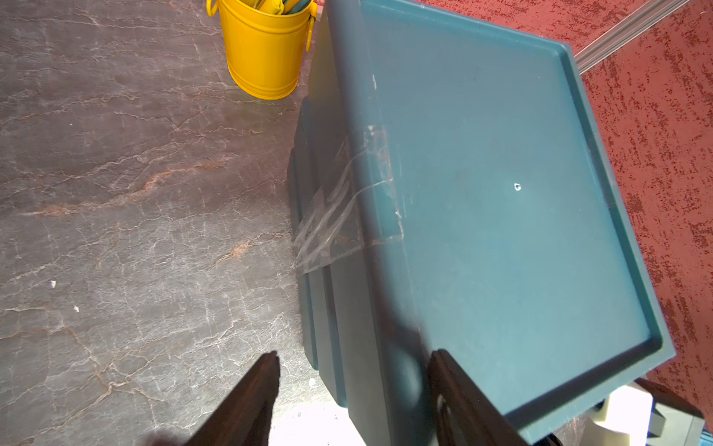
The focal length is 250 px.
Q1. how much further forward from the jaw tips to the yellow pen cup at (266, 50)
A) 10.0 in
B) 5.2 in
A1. A) 10.0 in

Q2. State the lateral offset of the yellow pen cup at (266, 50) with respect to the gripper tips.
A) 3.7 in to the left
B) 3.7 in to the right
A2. A) 3.7 in to the left

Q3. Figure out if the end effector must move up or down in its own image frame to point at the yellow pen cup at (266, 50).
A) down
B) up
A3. B) up

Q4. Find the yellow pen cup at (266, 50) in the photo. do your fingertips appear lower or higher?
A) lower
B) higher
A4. A) lower

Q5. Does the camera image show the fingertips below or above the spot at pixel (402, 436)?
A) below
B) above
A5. B) above

